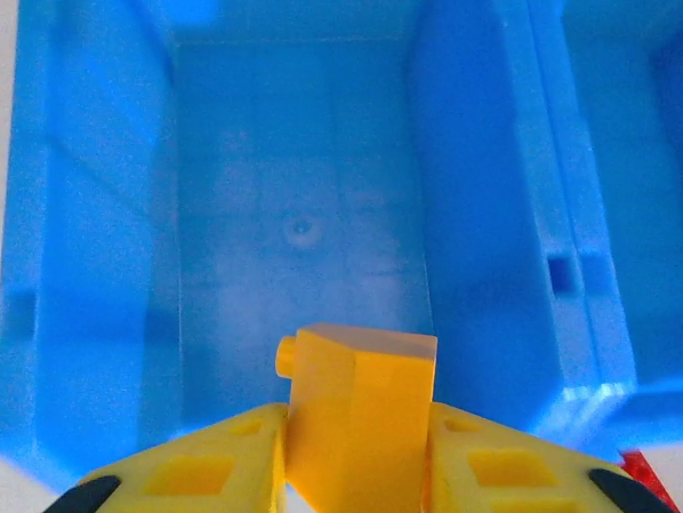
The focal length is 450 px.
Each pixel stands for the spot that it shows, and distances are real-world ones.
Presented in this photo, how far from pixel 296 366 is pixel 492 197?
0.10 m

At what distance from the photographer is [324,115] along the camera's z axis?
0.795 feet

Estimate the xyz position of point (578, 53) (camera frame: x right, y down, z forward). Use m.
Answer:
(0.140, -0.120, 0.263)

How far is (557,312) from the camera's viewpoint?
4.72 inches

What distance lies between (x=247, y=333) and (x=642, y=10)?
277 mm

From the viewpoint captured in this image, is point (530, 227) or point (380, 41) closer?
point (530, 227)

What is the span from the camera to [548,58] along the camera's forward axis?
13.6cm

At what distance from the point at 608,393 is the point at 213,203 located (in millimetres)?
188

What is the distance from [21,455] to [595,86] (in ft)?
1.01

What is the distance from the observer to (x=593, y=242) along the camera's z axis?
12.4 centimetres

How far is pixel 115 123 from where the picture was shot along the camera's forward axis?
0.16 metres

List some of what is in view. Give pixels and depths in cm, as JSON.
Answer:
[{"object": "orange-yellow brick", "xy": [362, 425], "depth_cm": 7.5}]

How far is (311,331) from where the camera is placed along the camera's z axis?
0.09 meters

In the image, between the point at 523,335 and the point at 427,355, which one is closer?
the point at 427,355

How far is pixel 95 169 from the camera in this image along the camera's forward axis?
0.15 m

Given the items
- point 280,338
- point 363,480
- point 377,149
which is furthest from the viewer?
point 377,149

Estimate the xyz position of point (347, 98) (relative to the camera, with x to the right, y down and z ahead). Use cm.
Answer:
(0.3, -8.6, 24.4)

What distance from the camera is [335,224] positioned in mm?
233
